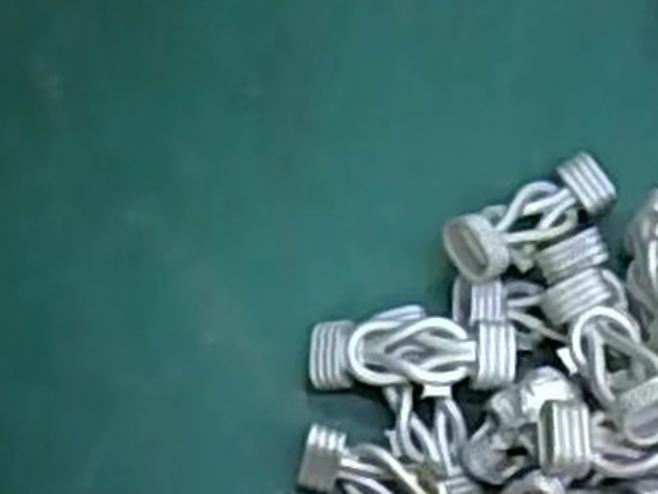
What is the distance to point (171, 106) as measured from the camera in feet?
1.032

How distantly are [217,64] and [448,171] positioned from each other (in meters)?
0.065

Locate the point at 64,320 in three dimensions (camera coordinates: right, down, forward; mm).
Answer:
(-63, 17, 298)

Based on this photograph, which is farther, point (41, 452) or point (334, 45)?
point (334, 45)

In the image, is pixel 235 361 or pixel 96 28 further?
pixel 96 28

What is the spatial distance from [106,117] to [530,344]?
0.390 feet

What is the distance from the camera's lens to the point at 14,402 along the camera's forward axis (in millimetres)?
291

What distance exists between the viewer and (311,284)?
0.298 m

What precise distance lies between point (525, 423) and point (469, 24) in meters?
0.108

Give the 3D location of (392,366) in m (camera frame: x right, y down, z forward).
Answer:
(0.014, 0.026, 0.278)

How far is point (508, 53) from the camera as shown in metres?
0.318

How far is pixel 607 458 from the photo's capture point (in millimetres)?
257

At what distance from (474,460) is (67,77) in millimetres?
141

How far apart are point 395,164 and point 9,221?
0.313 feet

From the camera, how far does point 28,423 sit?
290 millimetres

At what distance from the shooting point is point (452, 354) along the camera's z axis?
27.7cm

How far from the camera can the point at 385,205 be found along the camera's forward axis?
30.3 cm

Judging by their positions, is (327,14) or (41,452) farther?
(327,14)

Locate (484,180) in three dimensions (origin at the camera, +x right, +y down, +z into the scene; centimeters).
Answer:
(3.8, -1.6, 30.5)

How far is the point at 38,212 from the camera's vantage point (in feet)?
1.006
